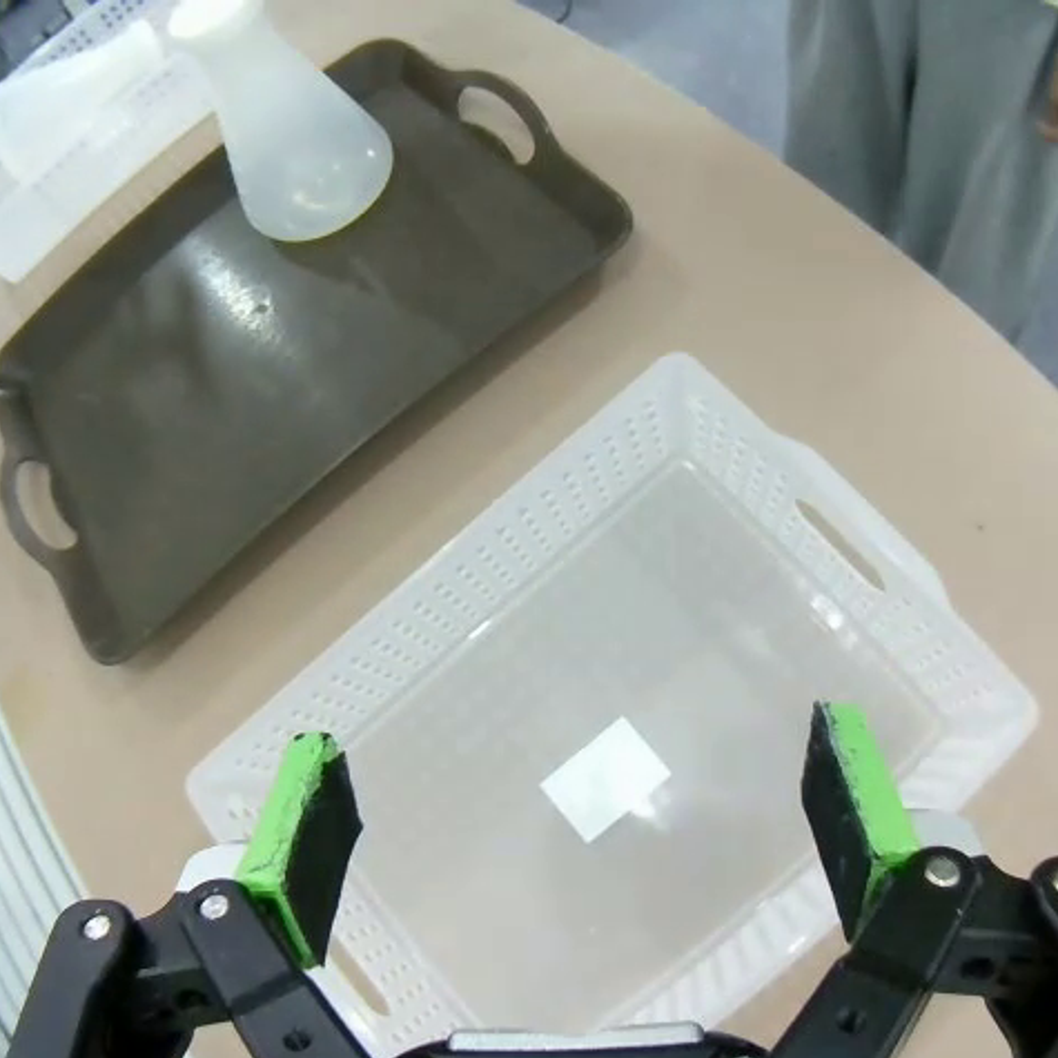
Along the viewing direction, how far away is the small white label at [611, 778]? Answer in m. Roughly 0.364 m
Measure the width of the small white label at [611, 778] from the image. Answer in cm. Roughly 5.0 cm
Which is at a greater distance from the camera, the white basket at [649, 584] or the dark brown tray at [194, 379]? The dark brown tray
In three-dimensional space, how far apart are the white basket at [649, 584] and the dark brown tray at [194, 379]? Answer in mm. Roughly 310 mm
